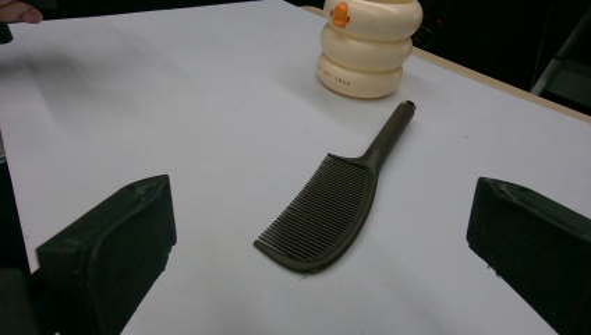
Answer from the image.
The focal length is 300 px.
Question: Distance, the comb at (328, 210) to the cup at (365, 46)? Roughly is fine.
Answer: 18 centimetres

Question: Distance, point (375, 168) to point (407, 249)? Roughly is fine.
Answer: 7 centimetres

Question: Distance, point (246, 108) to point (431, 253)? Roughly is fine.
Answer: 22 centimetres

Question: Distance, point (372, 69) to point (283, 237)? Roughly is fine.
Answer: 21 centimetres

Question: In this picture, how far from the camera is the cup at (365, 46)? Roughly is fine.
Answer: 30 centimetres

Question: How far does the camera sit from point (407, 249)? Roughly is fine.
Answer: 20 centimetres

